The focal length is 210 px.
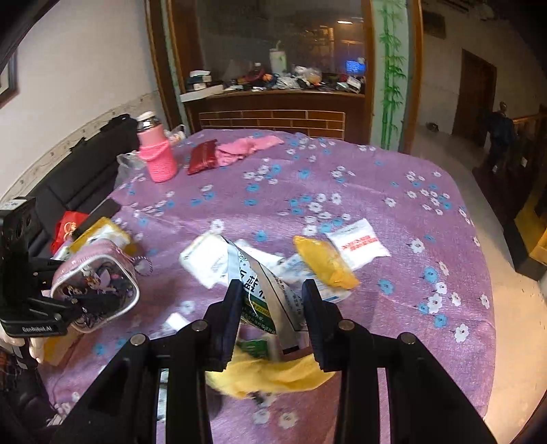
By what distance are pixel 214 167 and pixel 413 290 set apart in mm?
497

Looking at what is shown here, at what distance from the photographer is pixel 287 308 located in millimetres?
118

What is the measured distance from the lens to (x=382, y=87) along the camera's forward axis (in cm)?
85.5

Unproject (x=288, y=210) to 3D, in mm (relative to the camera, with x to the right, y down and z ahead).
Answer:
(28, -34, 367)

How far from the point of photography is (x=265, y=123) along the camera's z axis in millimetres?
1111

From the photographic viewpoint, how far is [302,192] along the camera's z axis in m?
0.40

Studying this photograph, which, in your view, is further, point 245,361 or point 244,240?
point 244,240

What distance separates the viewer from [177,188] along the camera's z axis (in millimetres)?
454

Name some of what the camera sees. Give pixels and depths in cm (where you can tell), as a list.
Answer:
- yellow packet (325, 261): 23.0 cm
- black sofa (85, 161)
- red pouch (203, 157): 50.5 cm
- pink cloth (246, 147): 51.6 cm
- pink knitted bottle (156, 150): 42.6 cm

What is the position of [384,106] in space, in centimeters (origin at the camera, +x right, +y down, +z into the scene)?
(64.6, -71.6, 94.0)

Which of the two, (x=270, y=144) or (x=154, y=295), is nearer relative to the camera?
(x=154, y=295)

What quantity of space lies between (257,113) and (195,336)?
1.25m

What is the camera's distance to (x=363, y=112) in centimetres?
90.5

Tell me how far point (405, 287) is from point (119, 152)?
1.59 m

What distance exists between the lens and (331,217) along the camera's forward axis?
1.132 feet

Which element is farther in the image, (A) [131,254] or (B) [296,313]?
(A) [131,254]

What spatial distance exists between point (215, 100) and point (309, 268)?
4.362 feet

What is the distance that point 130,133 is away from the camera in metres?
1.12
